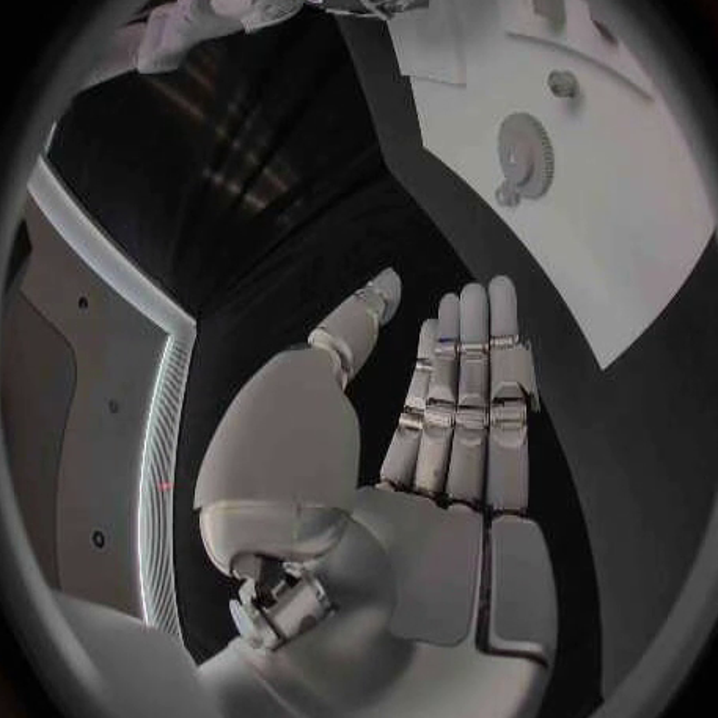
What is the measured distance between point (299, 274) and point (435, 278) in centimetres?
78.4

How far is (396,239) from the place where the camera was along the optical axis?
3.208 feet

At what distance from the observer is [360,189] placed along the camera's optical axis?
1.26 metres

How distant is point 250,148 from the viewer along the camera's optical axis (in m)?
0.91

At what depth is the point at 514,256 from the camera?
0.21 m

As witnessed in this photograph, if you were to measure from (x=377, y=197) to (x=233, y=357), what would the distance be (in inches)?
47.67

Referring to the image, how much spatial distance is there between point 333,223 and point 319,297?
18.81 inches

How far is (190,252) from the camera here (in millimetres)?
1233

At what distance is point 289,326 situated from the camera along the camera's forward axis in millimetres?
1066

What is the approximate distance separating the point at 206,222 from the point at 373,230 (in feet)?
3.77

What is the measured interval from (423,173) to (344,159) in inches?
39.72

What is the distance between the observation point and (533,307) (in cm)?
21.0

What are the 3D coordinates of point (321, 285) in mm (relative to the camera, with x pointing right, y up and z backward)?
(-199, 311, -1072)

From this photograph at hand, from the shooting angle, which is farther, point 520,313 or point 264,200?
point 264,200

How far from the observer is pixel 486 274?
0.32m

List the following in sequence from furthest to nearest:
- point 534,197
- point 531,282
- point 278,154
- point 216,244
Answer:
point 216,244, point 278,154, point 531,282, point 534,197

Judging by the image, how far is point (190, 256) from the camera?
126.3cm

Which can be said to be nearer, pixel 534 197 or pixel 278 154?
pixel 534 197

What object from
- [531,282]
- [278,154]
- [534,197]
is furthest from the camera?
[278,154]

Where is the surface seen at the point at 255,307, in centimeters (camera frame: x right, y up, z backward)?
(-68.6, 27.7, -128.7)

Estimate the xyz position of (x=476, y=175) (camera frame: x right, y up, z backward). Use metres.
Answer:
(0.150, 0.194, -0.209)

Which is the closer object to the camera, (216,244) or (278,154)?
(278,154)

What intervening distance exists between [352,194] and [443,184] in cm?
115.4
